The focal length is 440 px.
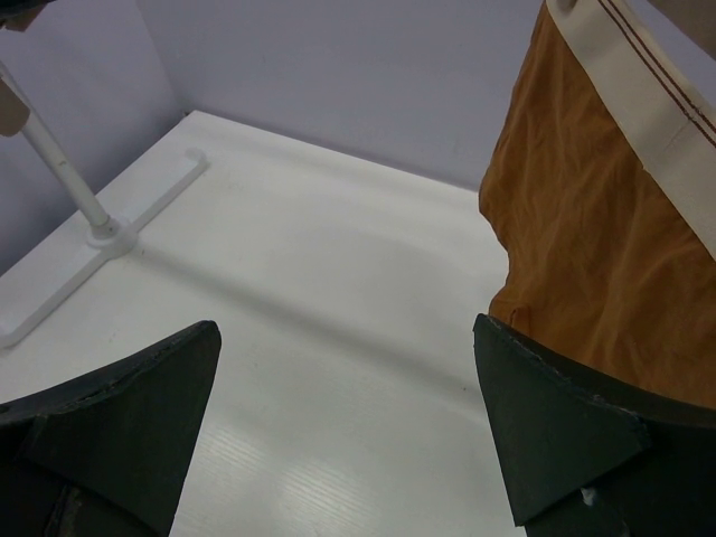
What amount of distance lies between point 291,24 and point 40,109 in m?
0.36

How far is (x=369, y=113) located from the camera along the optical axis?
0.64 meters

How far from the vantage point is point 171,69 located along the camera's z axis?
2.475 feet

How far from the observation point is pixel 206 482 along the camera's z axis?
41.5 cm

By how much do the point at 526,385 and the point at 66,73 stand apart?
2.456 feet

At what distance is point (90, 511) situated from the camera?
79mm

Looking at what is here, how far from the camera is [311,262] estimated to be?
22.51 inches

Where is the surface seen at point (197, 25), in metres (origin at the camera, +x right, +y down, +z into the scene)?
(-0.245, -0.370, 0.657)

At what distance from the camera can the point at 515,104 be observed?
13.33 inches

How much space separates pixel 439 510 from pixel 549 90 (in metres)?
0.35

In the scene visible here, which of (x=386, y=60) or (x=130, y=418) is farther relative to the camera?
(x=386, y=60)

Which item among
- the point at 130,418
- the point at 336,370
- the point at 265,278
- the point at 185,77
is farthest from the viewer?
the point at 185,77

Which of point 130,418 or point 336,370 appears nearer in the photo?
point 130,418

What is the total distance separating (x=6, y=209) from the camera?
0.60 m

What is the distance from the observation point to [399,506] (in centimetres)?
39.6

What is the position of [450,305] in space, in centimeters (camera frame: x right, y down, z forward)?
(10.6, 4.1, 52.3)

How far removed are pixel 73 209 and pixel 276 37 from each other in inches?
16.19
